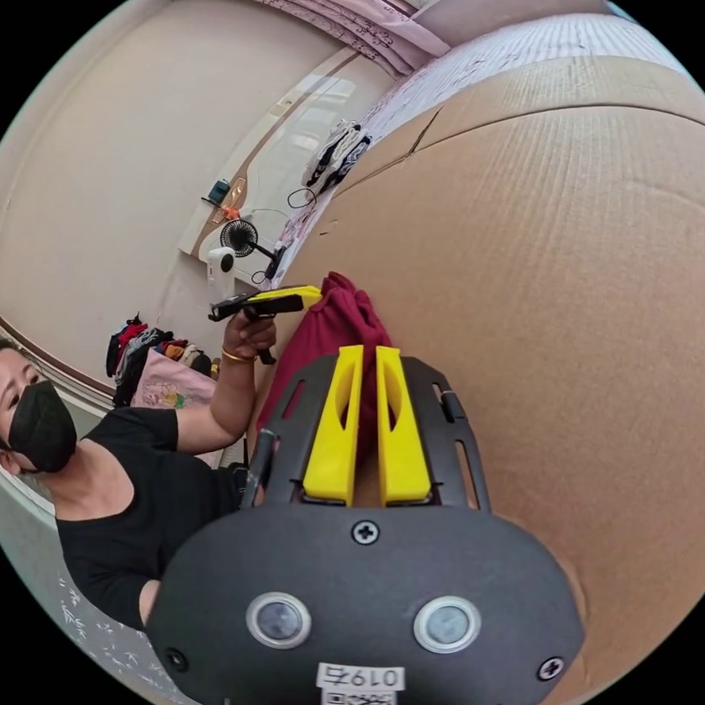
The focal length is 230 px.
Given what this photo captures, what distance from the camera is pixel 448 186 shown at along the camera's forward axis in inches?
12.61

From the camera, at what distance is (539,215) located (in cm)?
17.3

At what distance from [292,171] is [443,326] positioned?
215.9 centimetres

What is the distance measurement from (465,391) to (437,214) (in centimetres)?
28.6

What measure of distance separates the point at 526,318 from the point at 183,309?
254.1 cm

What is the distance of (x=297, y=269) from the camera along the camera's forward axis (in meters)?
0.97

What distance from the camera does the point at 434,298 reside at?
265mm

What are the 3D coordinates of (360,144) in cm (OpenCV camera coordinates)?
(3.6, -129.4, 111.1)

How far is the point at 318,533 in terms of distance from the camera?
46 mm

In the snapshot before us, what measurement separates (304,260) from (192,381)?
1423 millimetres

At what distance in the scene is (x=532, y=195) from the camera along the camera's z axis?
7.22 inches

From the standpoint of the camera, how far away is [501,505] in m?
0.13

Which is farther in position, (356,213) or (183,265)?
(183,265)

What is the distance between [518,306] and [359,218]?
566 millimetres

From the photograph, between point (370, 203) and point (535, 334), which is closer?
point (535, 334)

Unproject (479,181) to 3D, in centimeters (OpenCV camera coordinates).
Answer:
(18.8, -25.8, 26.2)

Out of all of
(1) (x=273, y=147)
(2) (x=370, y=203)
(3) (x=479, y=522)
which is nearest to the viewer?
(3) (x=479, y=522)

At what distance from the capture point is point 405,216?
398 millimetres

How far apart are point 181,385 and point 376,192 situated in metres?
1.92

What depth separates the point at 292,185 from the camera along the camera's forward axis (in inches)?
65.58

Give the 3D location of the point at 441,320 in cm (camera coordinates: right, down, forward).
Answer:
(9.9, -3.5, 24.6)

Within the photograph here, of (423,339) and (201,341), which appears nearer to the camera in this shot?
(423,339)

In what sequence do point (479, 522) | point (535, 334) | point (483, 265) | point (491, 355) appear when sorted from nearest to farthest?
point (479, 522), point (535, 334), point (491, 355), point (483, 265)
